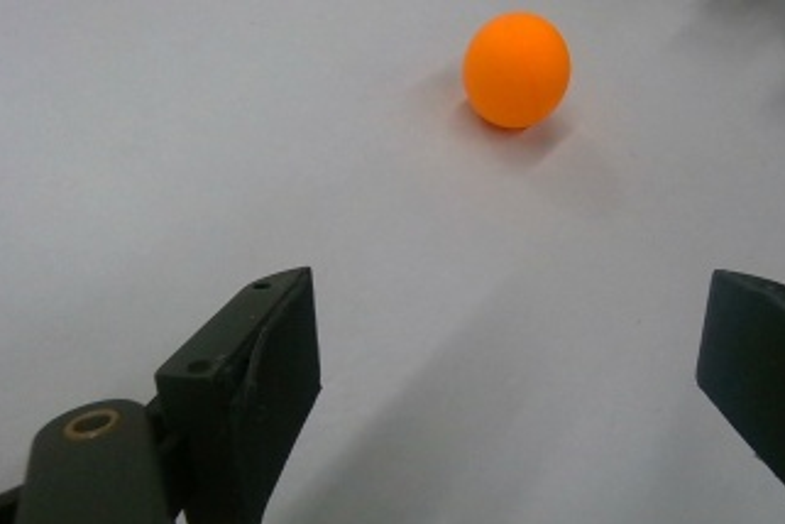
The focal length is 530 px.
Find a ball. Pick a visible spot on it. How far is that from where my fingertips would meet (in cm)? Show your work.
Where the fingertips would meet: at (502, 303), depth: about 11.2 cm
Ball: at (519, 69), depth: about 18.5 cm
Ahead = object depth - fingertip depth = 18.5 - 11.2 = 7.3 cm
Right of the fingertips: about 1.3 cm
Down from the fingertips: about -8.0 cm
Distance = sqrt(ahead^2 + right^2 + down^2) = sqrt(7.3^2 + 1.3^2 + (-8.0)^2) = 10.9 cm
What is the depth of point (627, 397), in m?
0.158
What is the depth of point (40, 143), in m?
0.173
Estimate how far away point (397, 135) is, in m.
0.201
